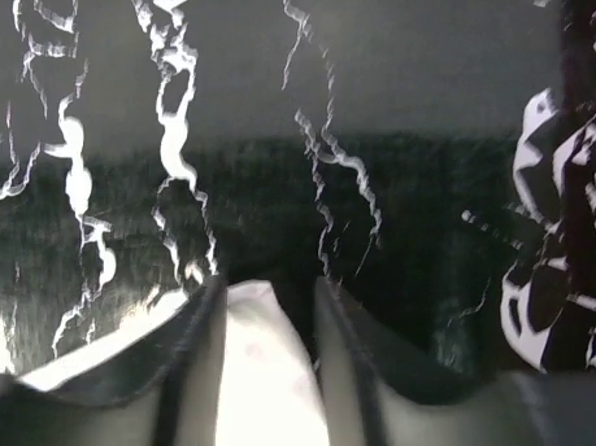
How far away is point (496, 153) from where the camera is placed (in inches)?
5.77

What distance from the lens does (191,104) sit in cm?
15.2

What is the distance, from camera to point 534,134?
146 mm

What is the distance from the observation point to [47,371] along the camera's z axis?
6.34 inches

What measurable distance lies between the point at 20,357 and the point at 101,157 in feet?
0.23

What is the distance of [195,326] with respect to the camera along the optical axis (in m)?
0.10

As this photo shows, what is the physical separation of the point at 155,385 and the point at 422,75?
0.11m

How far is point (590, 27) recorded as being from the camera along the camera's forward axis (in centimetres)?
14.3

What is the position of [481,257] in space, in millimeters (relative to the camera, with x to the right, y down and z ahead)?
(53, 10, 149)

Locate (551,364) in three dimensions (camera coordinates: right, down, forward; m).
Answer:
(0.073, 0.041, 0.149)

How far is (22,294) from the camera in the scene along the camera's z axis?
0.16 meters

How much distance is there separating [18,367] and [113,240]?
0.179ft

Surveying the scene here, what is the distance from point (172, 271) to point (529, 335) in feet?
0.35

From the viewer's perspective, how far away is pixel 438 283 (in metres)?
0.15

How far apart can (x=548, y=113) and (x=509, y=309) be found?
0.06 m

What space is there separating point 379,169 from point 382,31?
0.04 meters

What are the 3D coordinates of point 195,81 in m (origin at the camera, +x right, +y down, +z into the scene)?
(-0.031, -0.043, 0.152)

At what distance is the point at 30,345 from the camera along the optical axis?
6.35 inches
